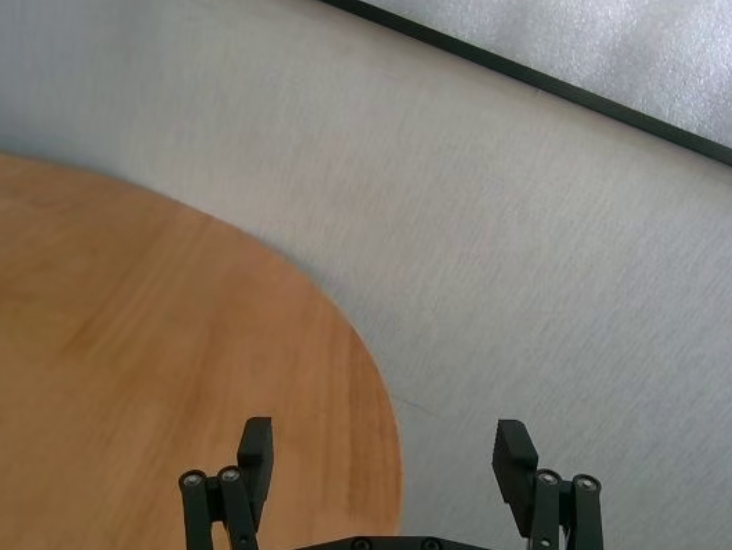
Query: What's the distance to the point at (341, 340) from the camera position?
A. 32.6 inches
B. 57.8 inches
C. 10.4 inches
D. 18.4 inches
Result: D
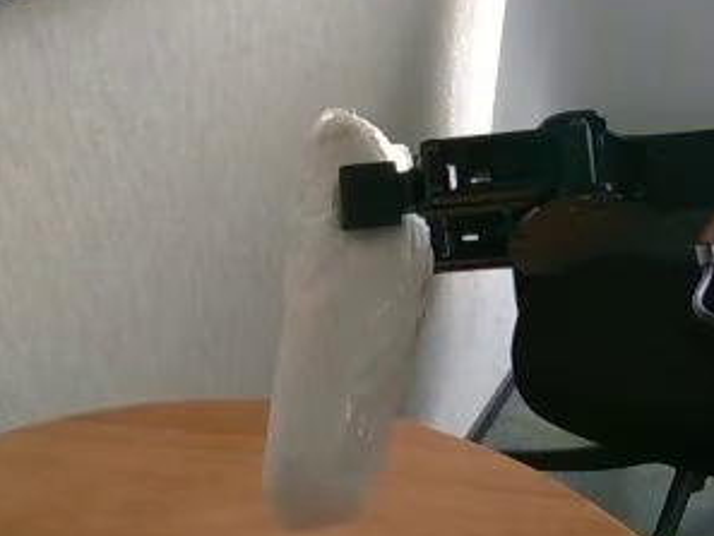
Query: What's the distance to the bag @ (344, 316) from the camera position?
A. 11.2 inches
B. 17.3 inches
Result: A
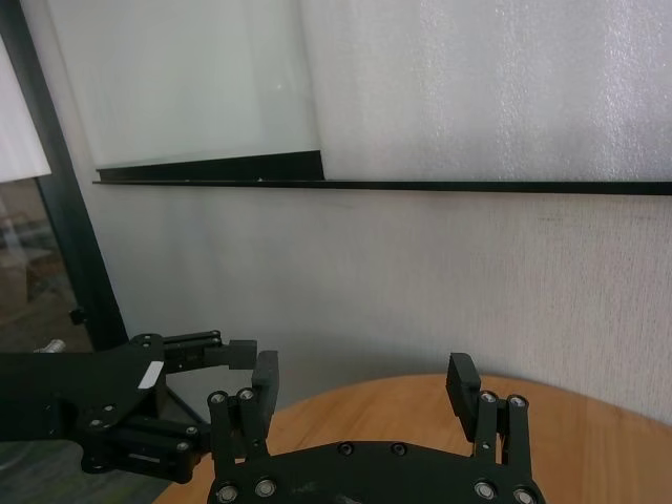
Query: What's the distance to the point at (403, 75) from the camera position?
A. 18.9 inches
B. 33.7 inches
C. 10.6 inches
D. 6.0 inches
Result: A
